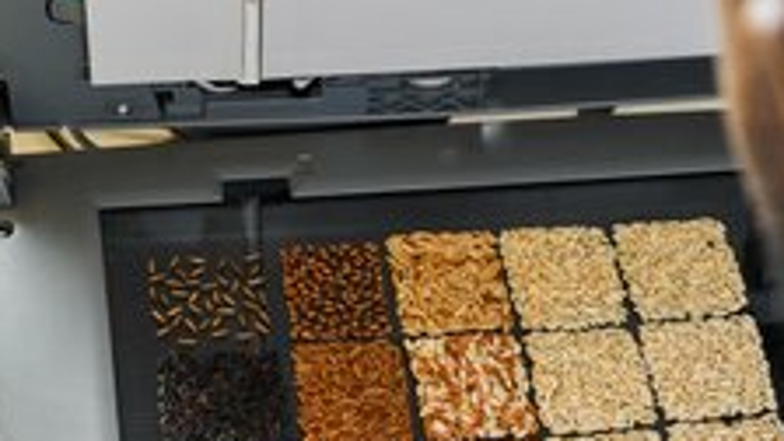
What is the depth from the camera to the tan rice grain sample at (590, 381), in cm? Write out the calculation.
Edge pixels: (532, 381), (649, 382)
Physical size across the line of sight ≈ 6.3 cm
Size in the image = √((649 - 532)² + (382 - 381)²) = 117 px
Focal length ≈ 2260 px
Depth = focal length · physical size / size in the image = 2260 · 6.3 / 117 = 121.7 cm
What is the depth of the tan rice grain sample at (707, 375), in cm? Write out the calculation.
Edge pixels: (647, 368), (769, 368)
Physical size across the line of sight ≈ 6.6 cm
Size in the image = 769 - 647 = 122 px
Depth = focal length · physical size / size in the image = 2260 · 6.6 / 122 = 122.3 cm
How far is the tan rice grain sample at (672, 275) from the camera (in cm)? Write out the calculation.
Edge pixels: (620, 269), (741, 269)
Physical size across the line of sight ≈ 6.7 cm
Size in the image = 741 - 620 = 121 px
Depth = focal length · physical size / size in the image = 2260 · 6.7 / 121 = 125.1 cm
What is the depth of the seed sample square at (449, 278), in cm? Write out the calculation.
Edge pixels: (392, 285), (506, 285)
Physical size across the line of sight ≈ 6.3 cm
Size in the image = 506 - 392 = 114 px
Depth = focal length · physical size / size in the image = 2260 · 6.3 / 114 = 124.9 cm
